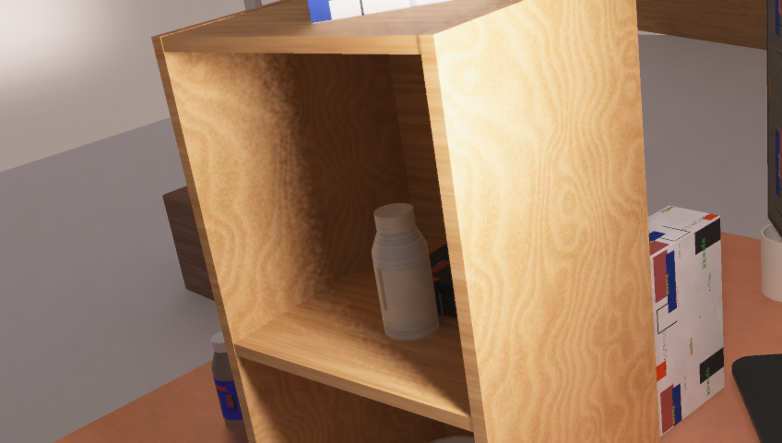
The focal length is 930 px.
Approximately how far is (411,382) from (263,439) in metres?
0.198

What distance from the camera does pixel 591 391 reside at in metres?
0.708

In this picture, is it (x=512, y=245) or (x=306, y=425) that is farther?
(x=306, y=425)

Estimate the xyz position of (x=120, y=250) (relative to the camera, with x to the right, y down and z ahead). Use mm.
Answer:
(-1084, 116, 3737)

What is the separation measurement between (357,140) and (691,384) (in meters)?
0.461

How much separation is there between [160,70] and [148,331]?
2.432 meters

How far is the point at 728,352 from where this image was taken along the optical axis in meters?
1.118

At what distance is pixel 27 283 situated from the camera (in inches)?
139.70

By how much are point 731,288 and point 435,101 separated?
0.874 m

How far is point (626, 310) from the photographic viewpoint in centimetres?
73.8

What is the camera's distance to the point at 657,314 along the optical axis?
93.6 cm

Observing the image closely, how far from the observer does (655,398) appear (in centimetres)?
80.2

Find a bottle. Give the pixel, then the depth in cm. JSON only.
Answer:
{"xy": [403, 274], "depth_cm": 69.6}

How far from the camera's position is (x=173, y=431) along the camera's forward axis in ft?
3.738

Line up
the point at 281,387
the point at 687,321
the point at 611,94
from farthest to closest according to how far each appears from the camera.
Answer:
the point at 687,321
the point at 281,387
the point at 611,94

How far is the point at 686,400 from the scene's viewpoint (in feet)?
3.291

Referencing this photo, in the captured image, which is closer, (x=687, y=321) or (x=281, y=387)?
(x=281, y=387)

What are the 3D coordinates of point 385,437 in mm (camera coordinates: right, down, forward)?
(-6, 213, 923)
